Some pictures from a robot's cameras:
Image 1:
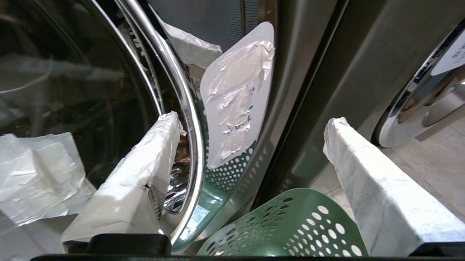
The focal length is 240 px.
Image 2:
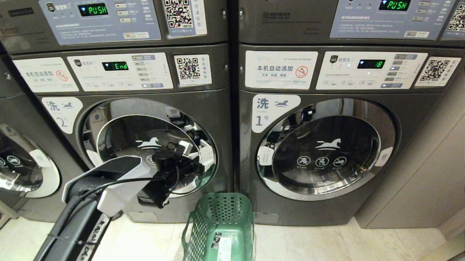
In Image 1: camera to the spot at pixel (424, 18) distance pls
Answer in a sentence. From the lens, the spot at pixel (424, 18) is about 7.7 inches away.
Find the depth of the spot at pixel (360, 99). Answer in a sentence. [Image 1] The photo places the spot at pixel (360, 99) at a depth of 10.7 inches.
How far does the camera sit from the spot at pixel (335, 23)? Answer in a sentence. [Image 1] The spot at pixel (335, 23) lies at roughly 7.8 inches from the camera.
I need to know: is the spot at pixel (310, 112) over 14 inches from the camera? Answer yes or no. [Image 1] No
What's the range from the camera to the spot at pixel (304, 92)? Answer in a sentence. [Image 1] The spot at pixel (304, 92) appears at a camera distance of 10.2 inches.
